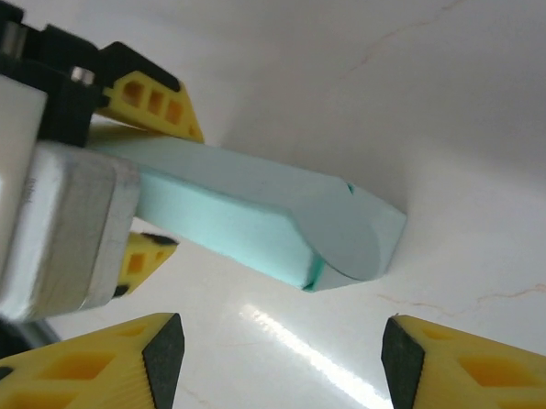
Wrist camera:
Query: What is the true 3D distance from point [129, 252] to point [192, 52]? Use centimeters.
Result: 21.0
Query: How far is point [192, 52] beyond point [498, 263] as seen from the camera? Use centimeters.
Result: 12.4
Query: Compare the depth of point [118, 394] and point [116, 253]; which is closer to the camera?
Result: point [118, 394]
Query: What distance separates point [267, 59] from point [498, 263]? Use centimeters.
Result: 20.5
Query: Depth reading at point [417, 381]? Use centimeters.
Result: 7.3
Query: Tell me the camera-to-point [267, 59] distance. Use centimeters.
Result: 27.0
